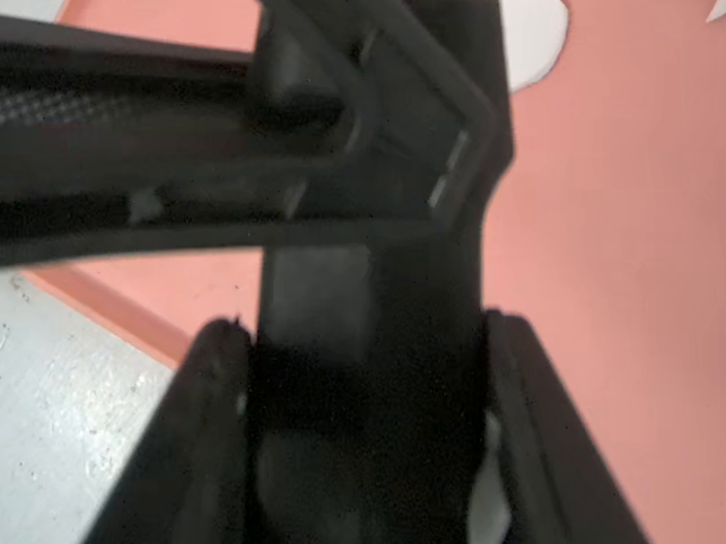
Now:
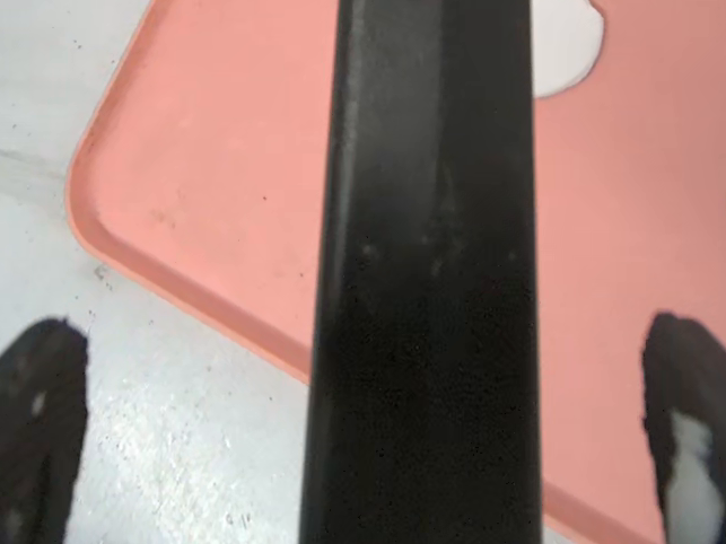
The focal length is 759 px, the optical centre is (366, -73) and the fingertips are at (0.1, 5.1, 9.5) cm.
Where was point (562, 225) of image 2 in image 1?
[521, 235]
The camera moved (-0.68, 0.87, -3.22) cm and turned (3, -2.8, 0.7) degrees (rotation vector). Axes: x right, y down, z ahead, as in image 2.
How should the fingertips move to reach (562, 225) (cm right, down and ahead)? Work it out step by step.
In image 1: (521, 235)
Lens distortion: small
Corrected for the turn = (521, 235) rotated by (-3, 2.8, -0.7) degrees = (568, 284)
Parallax in y = 284 - 225 = 59 px
Pixels from centre = 284 - (-73) = 357 px
Depth = (focal length · move down - pixels from centre · move ahead) / parallax = (759 · 0.87 - 357 · (-3.22)) / 59 = (660.33 - (-1149.54)) / 59 = 1809.87 / 59 = 30.7 cm
Right of the camera ≈ 8.0 cm
Down from the camera ≈ 11.2 cm
Offset = (right, down, depth) - fingertips = (8.0, 11.2, 30.7) - (0.1, 5.1, 9.5) = (7.9, 6.1, 21.2) cm
Would the fingertips close on that exact spot? no
